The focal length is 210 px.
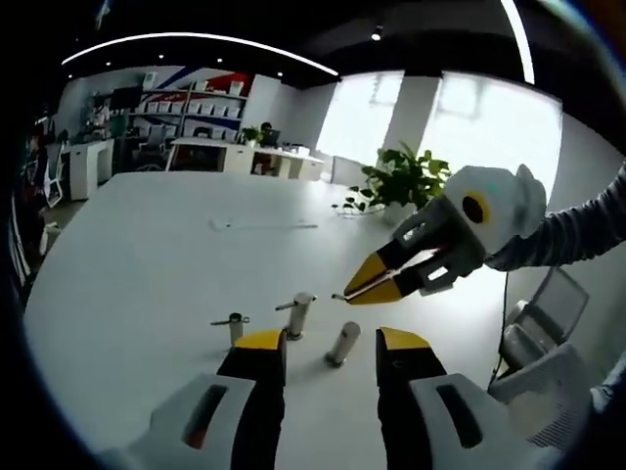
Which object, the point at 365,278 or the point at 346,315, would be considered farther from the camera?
the point at 346,315

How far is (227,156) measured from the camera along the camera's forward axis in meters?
2.391

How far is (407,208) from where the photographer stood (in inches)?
31.11

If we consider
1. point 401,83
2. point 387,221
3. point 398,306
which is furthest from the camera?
point 401,83

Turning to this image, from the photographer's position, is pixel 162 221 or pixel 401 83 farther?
pixel 401 83

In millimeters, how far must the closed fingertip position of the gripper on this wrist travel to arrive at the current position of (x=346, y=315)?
207

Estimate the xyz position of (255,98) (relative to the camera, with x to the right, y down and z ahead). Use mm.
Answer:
(-1786, -3570, 4130)

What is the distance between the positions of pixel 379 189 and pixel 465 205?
718mm

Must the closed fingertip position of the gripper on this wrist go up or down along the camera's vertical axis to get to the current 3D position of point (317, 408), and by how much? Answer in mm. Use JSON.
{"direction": "down", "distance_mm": 117}

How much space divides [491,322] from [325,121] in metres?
4.582

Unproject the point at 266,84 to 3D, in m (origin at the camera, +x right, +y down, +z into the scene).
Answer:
(-1.556, -4.022, 4.112)

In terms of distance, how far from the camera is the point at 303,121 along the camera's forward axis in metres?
4.596

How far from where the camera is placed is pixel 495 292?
0.566 meters

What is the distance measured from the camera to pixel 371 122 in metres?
3.102

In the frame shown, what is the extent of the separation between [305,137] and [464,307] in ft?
16.233

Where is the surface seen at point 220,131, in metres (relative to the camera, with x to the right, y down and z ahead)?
(-2.507, -2.562, 3.965)

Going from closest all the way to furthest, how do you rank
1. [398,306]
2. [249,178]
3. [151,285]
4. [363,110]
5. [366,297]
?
1. [366,297]
2. [151,285]
3. [398,306]
4. [249,178]
5. [363,110]

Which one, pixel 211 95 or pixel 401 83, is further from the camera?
pixel 211 95

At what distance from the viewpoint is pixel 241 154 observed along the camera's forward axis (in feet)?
8.131

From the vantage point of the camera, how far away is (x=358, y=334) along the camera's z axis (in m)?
0.201

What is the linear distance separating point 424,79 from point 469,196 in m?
3.302

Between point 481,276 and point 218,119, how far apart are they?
5.378 metres

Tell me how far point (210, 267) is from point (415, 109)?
10.143 ft

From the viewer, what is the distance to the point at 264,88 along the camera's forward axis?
4134 mm

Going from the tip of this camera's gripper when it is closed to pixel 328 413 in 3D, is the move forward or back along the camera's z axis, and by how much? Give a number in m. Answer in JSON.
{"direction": "forward", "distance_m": 0.045}

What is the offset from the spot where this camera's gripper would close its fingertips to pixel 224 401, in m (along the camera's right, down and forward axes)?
(-0.036, -0.008, -0.071)

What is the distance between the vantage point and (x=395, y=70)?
253.9cm
